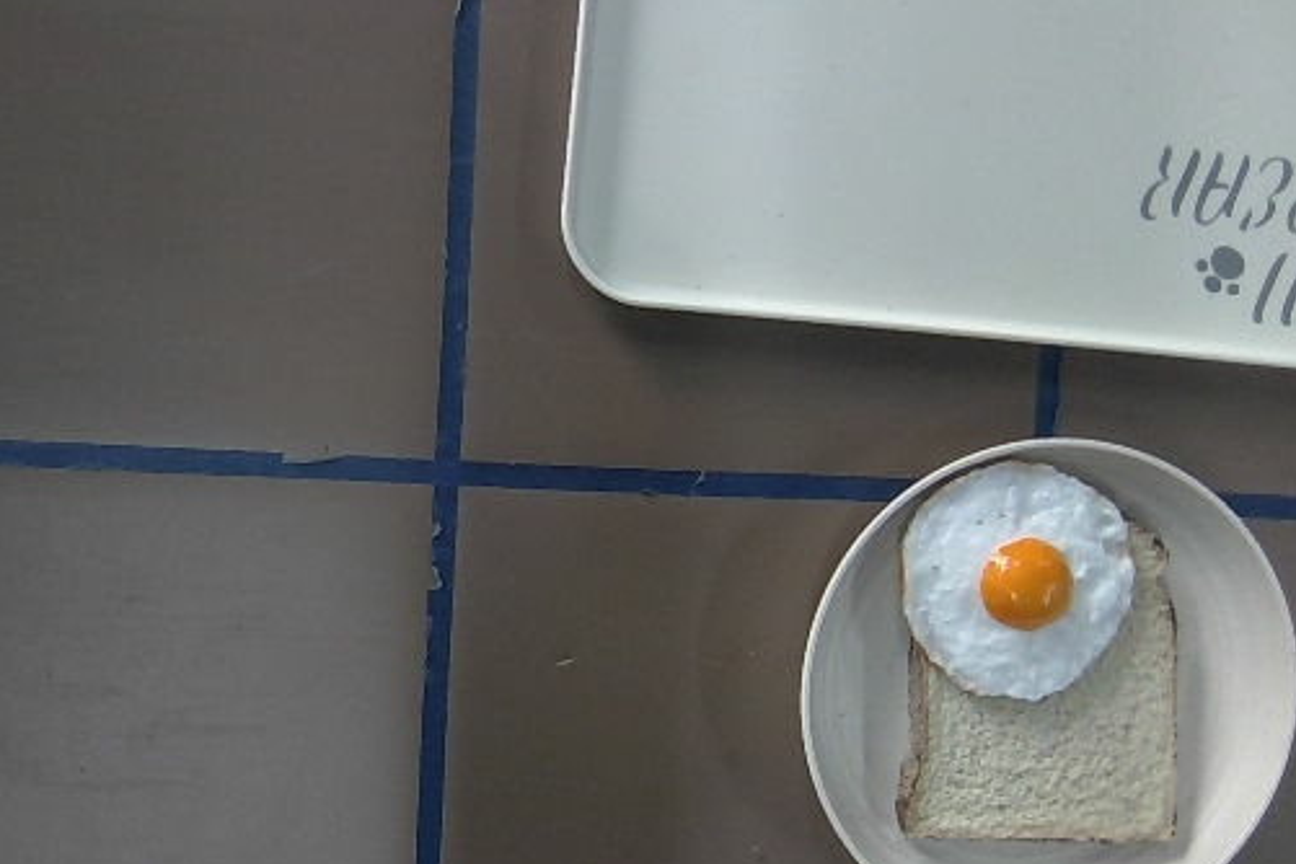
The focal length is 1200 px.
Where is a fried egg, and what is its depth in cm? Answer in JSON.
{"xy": [1017, 547], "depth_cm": 45.4}
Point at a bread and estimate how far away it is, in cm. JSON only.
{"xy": [1074, 764], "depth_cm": 47.1}
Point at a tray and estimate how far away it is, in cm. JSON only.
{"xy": [994, 112], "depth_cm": 47.2}
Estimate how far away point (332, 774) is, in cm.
47.7
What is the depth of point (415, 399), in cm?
46.9
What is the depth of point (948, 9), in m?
0.469
